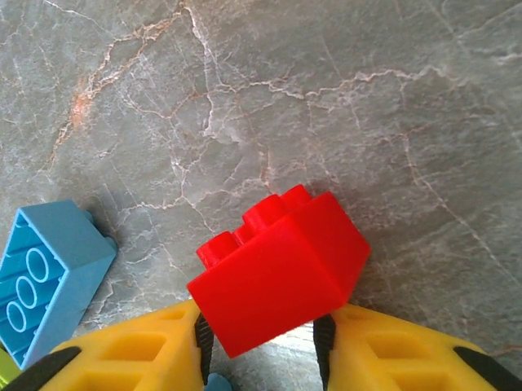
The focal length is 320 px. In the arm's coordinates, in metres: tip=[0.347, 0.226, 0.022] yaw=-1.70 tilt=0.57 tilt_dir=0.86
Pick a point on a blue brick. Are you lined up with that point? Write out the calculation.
Blue brick: pixel (45, 278)
Where the gripper would land: (265, 312)
Offset right in the image: about -0.078 m
Offset up in the image: about 0.002 m
Image right, in the arm's axes = (cos(yaw), sin(yaw)) = (cos(-1.70), sin(-1.70)) = (-0.129, -0.992)
Image up, in the arm's axes = (-sin(yaw), cos(yaw)) = (0.992, -0.129)
Move = offset right * image right + offset up * image up = -0.078 * (-0.129, -0.992) + 0.002 * (0.992, -0.129) = (0.012, 0.077) m
New position = tip + move = (0.347, 0.226) + (0.012, 0.077) = (0.359, 0.303) m
Distance to move = sqrt(0.012^2 + 0.077^2) = 0.078 m
Lined up (within 0.02 m)? 0.078 >= 0.02, so no
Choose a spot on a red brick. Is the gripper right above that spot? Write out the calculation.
Red brick: pixel (277, 257)
Where the gripper would land: (265, 312)
Offset right in the image: about 0.015 m
Offset up in the image: about 0.026 m
Image right, in the arm's axes = (cos(yaw), sin(yaw)) = (cos(-1.70), sin(-1.70)) = (-0.129, -0.992)
Image up, in the arm's axes = (-sin(yaw), cos(yaw)) = (0.992, -0.129)
Move = offset right * image right + offset up * image up = 0.015 * (-0.129, -0.992) + 0.026 * (0.992, -0.129) = (0.024, -0.018) m
New position = tip + move = (0.347, 0.226) + (0.024, -0.018) = (0.371, 0.208) m
Distance to move = sqrt(0.024^2 + (-0.018)^2) = 0.030 m
Lined up (within 0.02 m)? 0.030 >= 0.02, so no
